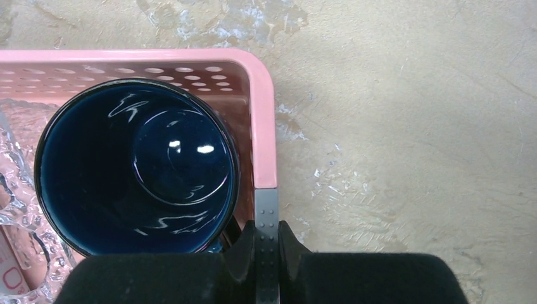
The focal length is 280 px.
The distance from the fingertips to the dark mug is 107 mm.
